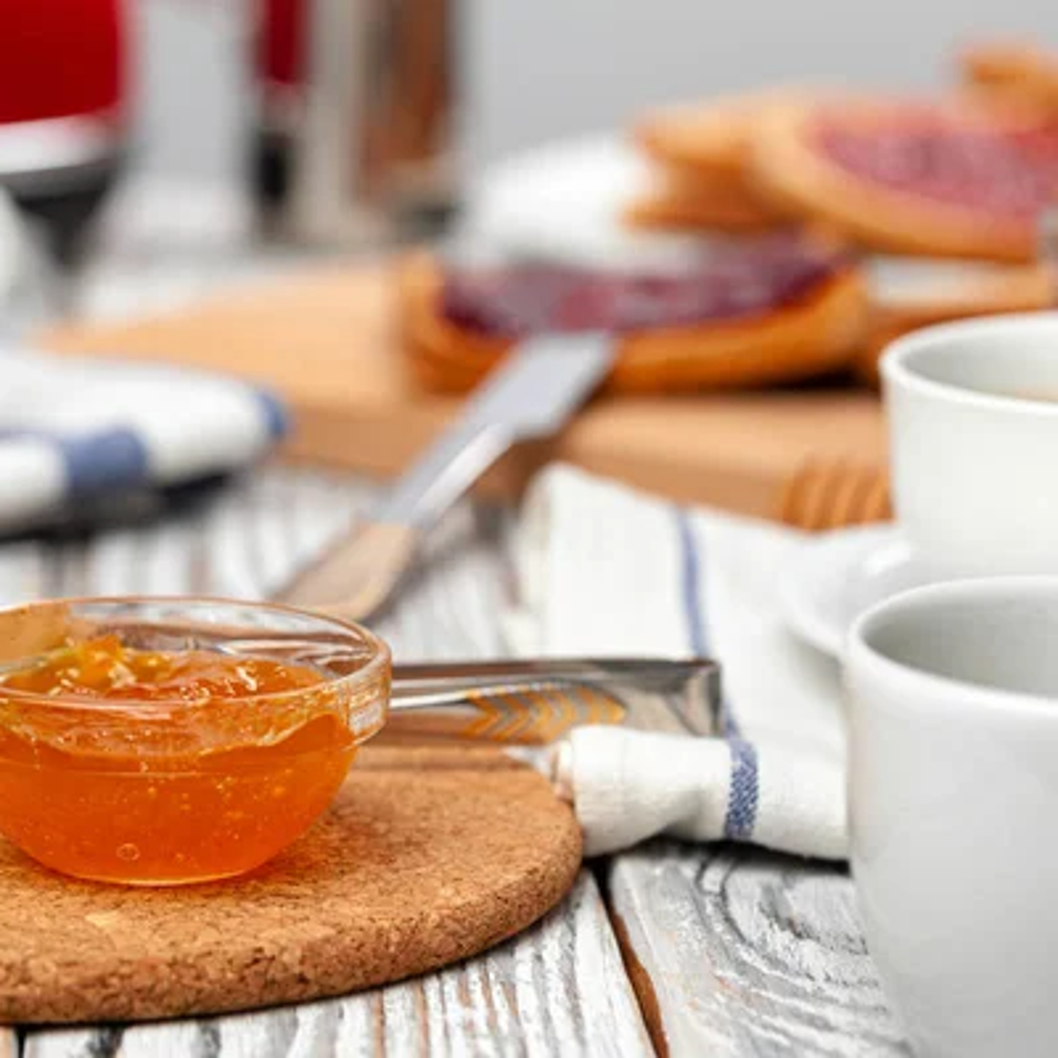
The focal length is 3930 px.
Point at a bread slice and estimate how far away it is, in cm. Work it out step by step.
Location: (651, 350)
Edges: (403, 334), (858, 339)
Span in pixels = √((858 − 403)² + (339 − 334)²) = 455 px
Real span ≈ 12.8 cm
Distance from the camera = focal length × real span ÷ span in pixels = 3930 × 12.8 ÷ 455 = 110.6 cm
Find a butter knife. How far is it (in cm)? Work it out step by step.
Location: (453, 472)
Edges: (305, 607), (609, 334)
Span in pixels = √((609 − 305)² + (607 − 334)²) = 409 px
Real span ≈ 10.5 cm
Distance from the camera = focal length × real span ÷ span in pixels = 3930 × 10.5 ÷ 409 = 100.9 cm
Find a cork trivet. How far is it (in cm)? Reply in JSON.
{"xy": [183, 945], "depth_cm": 73.2}
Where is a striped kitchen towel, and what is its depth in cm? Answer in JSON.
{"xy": [17, 464], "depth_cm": 102.4}
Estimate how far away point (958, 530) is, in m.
0.802
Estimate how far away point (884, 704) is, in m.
0.693
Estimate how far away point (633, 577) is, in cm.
94.2
